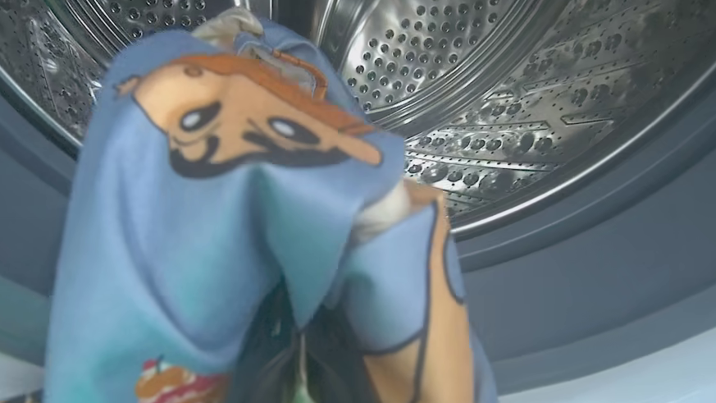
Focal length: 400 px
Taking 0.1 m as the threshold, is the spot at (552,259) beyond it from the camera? yes
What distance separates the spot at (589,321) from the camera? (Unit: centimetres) 15.0
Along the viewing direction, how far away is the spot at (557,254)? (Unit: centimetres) 17.4
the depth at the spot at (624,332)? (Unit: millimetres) 142
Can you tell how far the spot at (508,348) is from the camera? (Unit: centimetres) 15.3
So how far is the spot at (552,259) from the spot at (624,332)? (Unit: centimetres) 3.8
